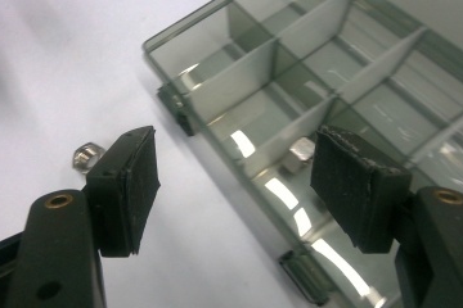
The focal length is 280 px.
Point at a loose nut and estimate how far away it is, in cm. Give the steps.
Location: (85, 155)
Opposite edges: (75, 168), (96, 144)
Size in pixels = sqrt((96 - 75)^2 + (168 - 144)^2) = 32 px
True size: about 2.0 cm
Depth = focal length * true size / size in pixels = 280 * 2.0 / 32 = 17.5 cm
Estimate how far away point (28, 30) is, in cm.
25.0
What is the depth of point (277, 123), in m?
0.18
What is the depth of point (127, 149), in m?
0.09
